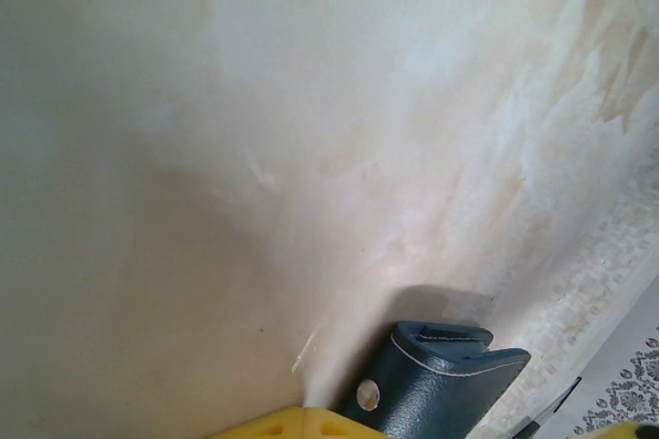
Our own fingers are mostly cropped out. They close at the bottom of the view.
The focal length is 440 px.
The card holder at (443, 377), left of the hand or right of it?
That's right.
